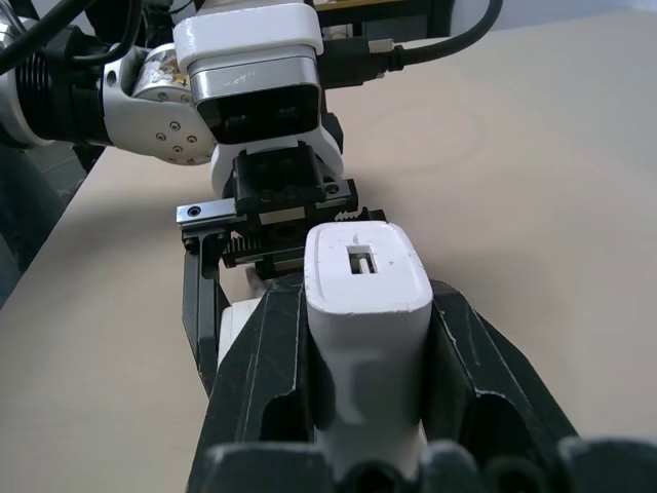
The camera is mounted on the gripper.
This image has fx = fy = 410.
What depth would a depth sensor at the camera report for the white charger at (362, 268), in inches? 3.1 inches
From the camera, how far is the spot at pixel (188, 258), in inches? 6.1 inches
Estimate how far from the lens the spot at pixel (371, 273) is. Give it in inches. 2.9 inches
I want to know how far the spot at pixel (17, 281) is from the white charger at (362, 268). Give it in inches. 10.0 inches
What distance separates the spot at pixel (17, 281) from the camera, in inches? 9.5 inches
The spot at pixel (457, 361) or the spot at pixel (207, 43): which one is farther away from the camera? the spot at pixel (207, 43)
